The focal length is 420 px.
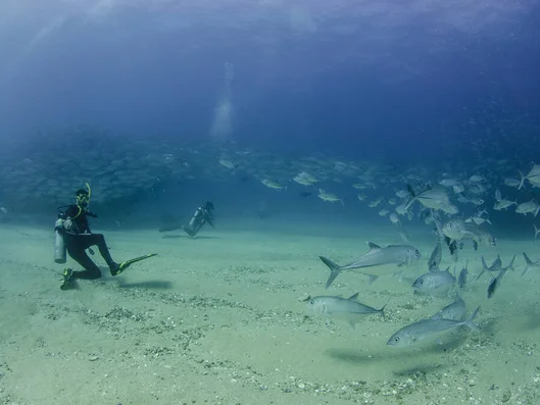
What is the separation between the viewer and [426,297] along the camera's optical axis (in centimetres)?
800

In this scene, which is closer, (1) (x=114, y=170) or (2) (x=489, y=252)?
(2) (x=489, y=252)

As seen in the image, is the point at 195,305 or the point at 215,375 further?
the point at 195,305

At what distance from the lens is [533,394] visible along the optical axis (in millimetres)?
4233

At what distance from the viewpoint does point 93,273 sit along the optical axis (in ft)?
28.0

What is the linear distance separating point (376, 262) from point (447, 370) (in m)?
1.47

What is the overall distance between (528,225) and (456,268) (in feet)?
45.2

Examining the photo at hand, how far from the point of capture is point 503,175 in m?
20.8

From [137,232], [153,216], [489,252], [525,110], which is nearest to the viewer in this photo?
[489,252]

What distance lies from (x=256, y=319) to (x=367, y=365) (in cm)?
205

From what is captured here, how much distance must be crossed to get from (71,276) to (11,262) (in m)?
3.14

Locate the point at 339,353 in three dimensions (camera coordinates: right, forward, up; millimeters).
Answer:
(901, 5411, -1965)

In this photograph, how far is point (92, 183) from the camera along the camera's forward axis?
20908mm

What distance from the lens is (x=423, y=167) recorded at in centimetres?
2389

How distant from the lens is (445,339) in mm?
5769

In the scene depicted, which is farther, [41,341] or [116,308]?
[116,308]

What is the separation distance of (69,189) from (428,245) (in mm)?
16593

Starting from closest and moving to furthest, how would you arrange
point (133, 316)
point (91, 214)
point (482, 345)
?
point (482, 345) → point (133, 316) → point (91, 214)

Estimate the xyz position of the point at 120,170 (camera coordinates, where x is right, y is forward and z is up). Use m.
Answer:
(-7.53, 20.87, 1.60)

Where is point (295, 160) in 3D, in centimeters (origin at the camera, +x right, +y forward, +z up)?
(157, 2568, 259)

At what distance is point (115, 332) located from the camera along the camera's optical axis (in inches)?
234

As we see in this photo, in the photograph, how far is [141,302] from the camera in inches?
287

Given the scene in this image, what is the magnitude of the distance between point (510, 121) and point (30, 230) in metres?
27.6
